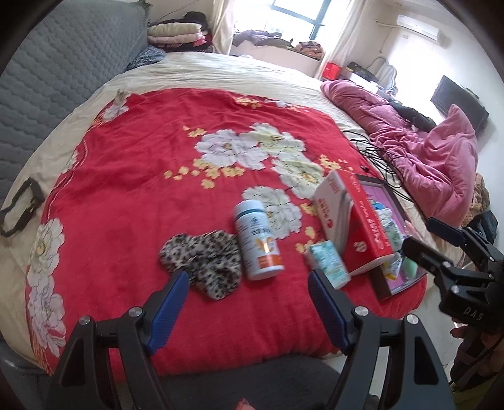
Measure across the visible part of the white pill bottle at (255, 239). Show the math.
Physical span ≈ 5.0 cm
Edges: (238, 244), (273, 234)
Span in pixels = √((273 - 238)² + (244 - 234)²) = 36 px
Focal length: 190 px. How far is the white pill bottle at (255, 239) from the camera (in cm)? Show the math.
Distance = focal length · physical span / span in pixels = 190 · 5.0 / 36 = 26.4 cm
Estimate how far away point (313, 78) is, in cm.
139.3
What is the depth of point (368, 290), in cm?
29.0
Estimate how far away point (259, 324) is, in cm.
22.6
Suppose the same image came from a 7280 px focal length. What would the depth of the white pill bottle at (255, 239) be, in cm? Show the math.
Distance = focal length · physical span / span in pixels = 7280 · 5.0 / 36 = 1011.1 cm
